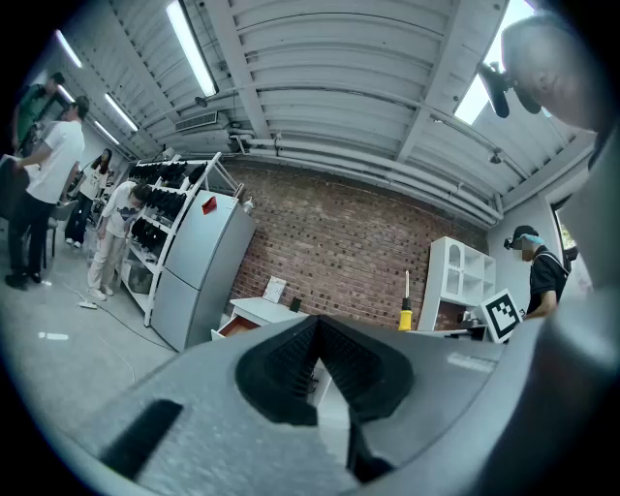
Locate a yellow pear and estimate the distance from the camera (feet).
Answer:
There isn't a yellow pear in this view.
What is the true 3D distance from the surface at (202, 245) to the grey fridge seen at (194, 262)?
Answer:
0.5 ft
